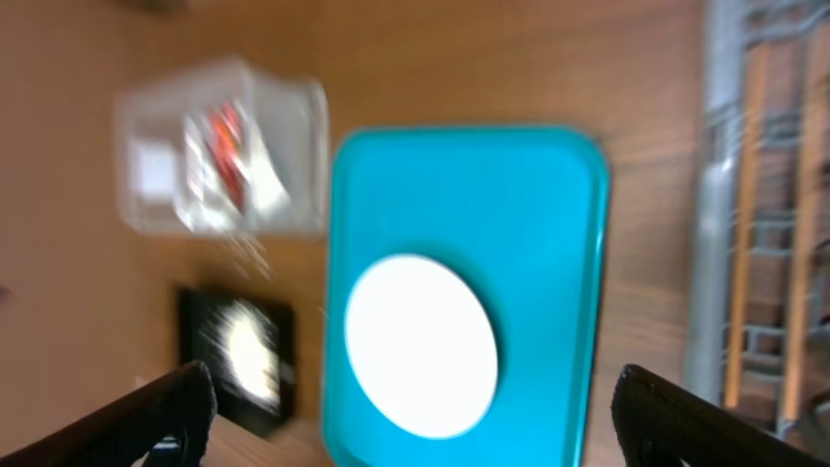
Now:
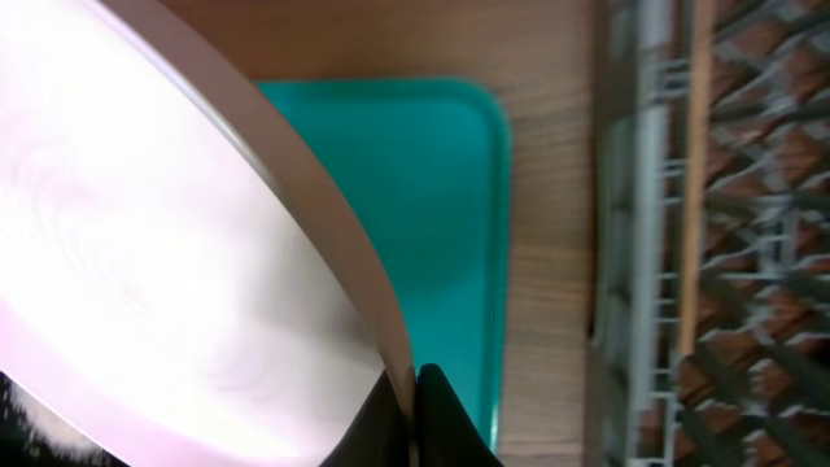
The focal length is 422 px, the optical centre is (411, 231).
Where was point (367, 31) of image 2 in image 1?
[490, 88]
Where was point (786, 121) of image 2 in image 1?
out of view
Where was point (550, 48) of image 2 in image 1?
[654, 99]
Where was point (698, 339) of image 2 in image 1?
[819, 409]
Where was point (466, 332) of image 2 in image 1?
[556, 357]
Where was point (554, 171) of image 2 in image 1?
[653, 214]
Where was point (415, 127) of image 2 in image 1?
[524, 168]
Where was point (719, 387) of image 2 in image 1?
out of view
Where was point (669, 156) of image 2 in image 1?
[778, 206]
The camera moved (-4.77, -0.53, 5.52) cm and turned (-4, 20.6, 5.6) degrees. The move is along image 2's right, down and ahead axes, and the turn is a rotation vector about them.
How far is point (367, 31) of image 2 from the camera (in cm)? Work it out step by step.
Same point in image 1: (490, 88)
Lens distortion: small
Without the rotation = (490, 88) rotated by (4, -20.6, -5.6) degrees = (320, 54)
Disparity in x = 320 − 367 = -47 px
Pixels from centre = 320 − 411 = -91 px
Depth = (focal length × move right − pixels from centre × move ahead) ÷ disparity = (422 × (-4.77) − (-91) × 5.52) ÷ (-47) = (-2012.94 − (-502.32)) ÷ (-47) = -1510.62 ÷ (-47) = 32.1 cm
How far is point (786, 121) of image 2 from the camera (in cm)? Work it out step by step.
Same point in image 1: out of view, so can't triangulate
Depth by eye ≈ 27.0 cm
